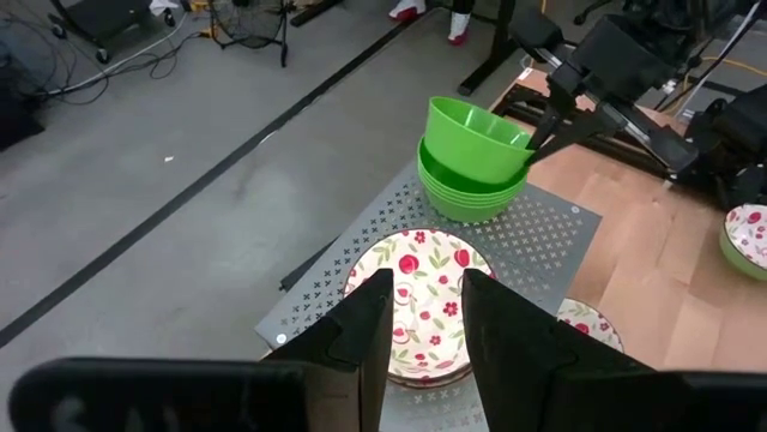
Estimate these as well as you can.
end effector line-up move for the green bowl located at 475,142 (centimetres; use signs: + is right and up)	[7, 0]
forward TCP travel left to the green bowl located at 475,142 (centimetres)	27
